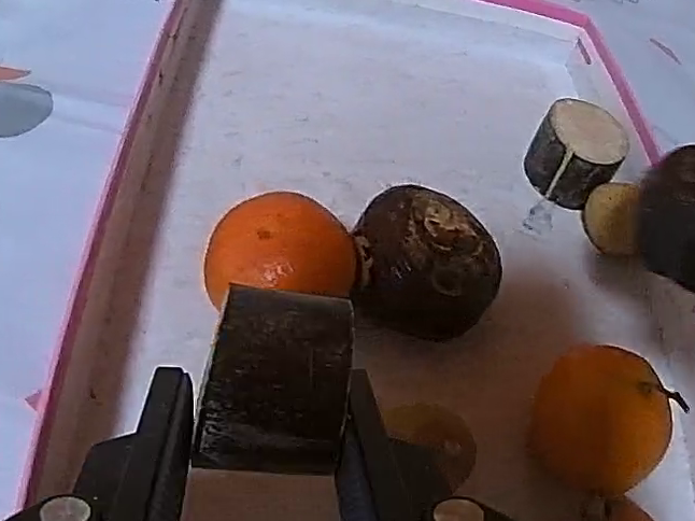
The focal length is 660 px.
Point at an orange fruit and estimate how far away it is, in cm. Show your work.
Location: (282, 241)
Edges: (205, 254), (352, 240)
Apparent span = √((352 − 205)² + (254 − 240)²) = 148 px
Real span ≈ 3.7 cm
Distance from the camera = focal length × real span ÷ apparent span = 660 × 3.7 ÷ 148 = 16.5 cm
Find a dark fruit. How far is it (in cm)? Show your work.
Location: (425, 256)
Edges: (392, 327), (455, 200)
Apparent span = √((455 − 392)² + (327 − 200)²) = 142 px
Real span ≈ 4.1 cm
Distance from the camera = focal length × real span ÷ apparent span = 660 × 4.1 ÷ 142 = 19.1 cm
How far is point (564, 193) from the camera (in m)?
0.226
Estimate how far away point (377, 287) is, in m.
0.177
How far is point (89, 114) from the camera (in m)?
0.237
